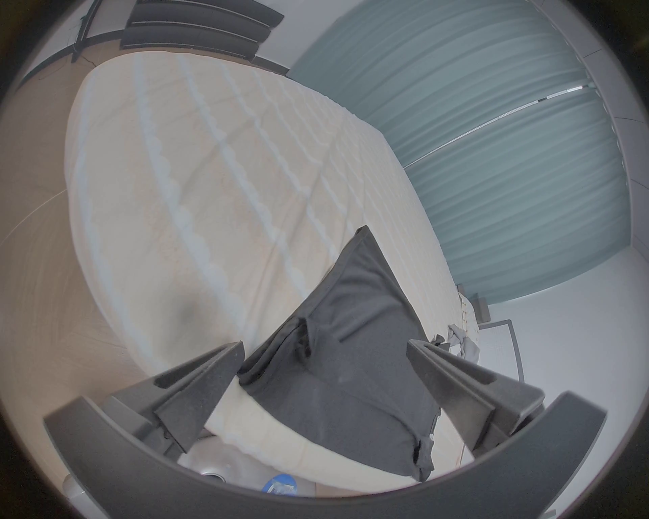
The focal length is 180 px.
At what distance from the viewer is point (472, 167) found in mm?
1024

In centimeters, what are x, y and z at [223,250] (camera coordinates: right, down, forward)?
(-8.5, -0.8, 13.6)

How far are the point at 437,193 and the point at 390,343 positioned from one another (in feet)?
4.881

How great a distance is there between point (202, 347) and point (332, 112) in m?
0.656

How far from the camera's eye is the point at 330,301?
206 millimetres

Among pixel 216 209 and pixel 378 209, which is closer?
pixel 216 209

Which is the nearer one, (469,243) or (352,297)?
(352,297)

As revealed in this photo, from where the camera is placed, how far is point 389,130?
1.204 meters

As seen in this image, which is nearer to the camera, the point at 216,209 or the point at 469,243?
the point at 216,209

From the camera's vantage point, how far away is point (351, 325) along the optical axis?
217mm

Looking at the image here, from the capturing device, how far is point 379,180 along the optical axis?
20.44 inches

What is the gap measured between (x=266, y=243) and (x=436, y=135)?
160.8 cm

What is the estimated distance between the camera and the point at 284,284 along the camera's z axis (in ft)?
0.562

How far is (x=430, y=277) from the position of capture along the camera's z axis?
616 mm

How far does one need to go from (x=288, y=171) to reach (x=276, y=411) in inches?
10.83

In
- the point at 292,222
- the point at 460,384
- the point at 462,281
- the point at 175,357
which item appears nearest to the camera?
the point at 460,384

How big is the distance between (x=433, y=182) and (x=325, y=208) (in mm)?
1454

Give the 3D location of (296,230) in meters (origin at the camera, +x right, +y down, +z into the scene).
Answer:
(-0.032, -0.033, 0.202)

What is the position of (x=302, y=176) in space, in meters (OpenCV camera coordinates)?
(-0.031, -0.121, 0.241)

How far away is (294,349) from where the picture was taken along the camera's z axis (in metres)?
0.153

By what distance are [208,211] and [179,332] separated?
0.101m

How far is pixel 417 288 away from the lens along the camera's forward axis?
0.468 m

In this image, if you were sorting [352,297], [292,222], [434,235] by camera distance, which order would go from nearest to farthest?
[292,222]
[352,297]
[434,235]
